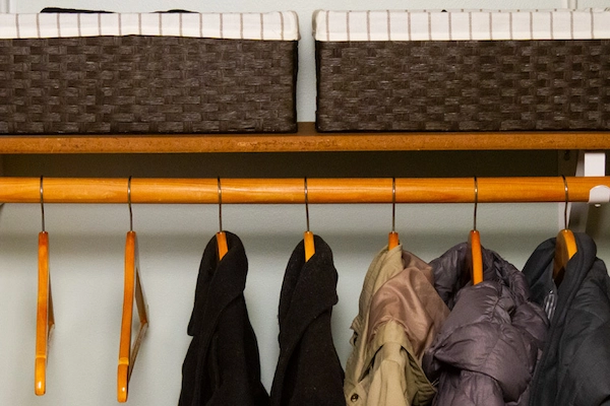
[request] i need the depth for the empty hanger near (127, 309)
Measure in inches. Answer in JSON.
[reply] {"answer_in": 48.6}
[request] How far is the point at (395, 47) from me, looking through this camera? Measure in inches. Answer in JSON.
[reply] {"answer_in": 47.6}
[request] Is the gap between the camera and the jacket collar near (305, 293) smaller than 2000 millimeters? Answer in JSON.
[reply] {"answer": true}
